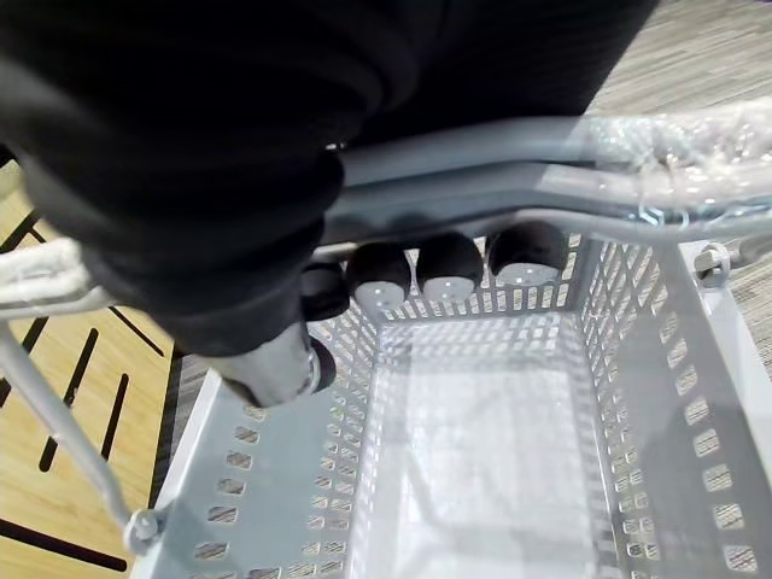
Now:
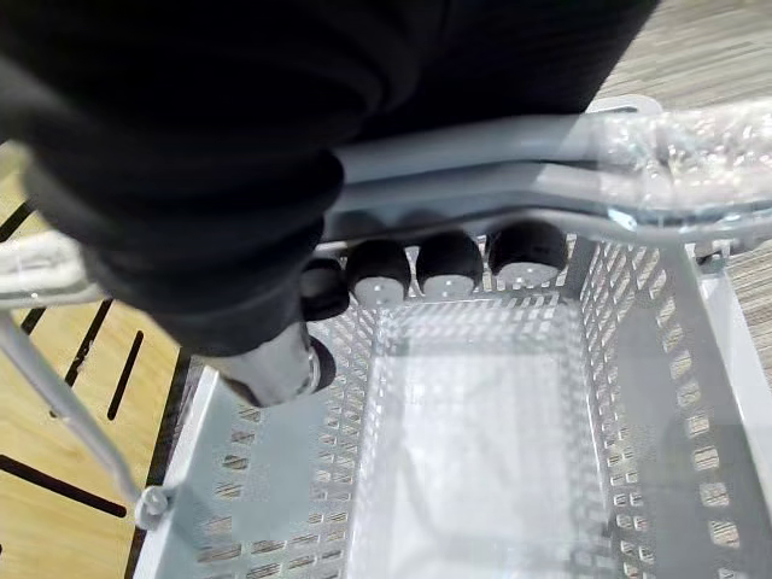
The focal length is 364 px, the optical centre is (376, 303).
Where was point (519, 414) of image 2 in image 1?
[525, 408]
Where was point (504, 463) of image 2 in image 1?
[518, 458]
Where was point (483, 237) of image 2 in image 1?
on the gripper
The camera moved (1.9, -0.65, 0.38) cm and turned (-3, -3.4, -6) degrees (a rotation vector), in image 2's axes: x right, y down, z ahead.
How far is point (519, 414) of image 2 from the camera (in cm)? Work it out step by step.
Match in image 1: (525, 408)
Lens distortion: small
Corrected for the turn = (525, 408) rotated by (3, 3.4, 6) degrees = (537, 406)
Disparity in x = 537 - 519 = 18 px
Pixels from centre = 537 - 376 = 161 px
Depth = (focal length * move right - pixels from centre * move ahead) / disparity = (364 * 1.9 - 161 * 0.38) / 18 = (691.6 - 61.18) / 18 = 630.42 / 18 = 35.0 cm
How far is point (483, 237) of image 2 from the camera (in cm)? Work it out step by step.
Match in image 1: it moves with the camera, so can't triangulate
Depth by eye: about 10.0 cm
